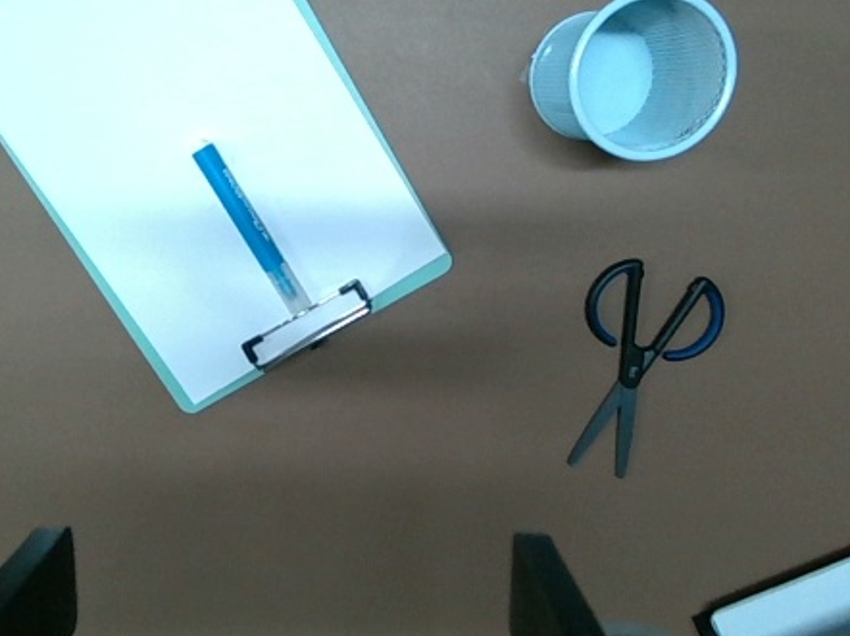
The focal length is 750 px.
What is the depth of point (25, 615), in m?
0.127
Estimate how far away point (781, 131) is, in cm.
49.5
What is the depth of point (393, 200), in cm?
50.3
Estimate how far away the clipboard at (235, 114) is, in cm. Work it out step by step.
Physical size ~ 21.9 cm
Endpoints: (56, 222), (335, 55)
Size in pixels = sqrt((335 - 56)**2 + (222 - 55)**2) = 325 px
Depth = focal length * physical size / size in pixels = 750 * 21.9 / 325 = 50.5 cm
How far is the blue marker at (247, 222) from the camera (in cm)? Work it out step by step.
Physical size ~ 12.9 cm
Endpoints: (202, 150), (303, 311)
Size in pixels = sqrt((303 - 202)**2 + (311 - 150)**2) = 190 px
Depth = focal length * physical size / size in pixels = 750 * 12.9 / 190 = 50.9 cm
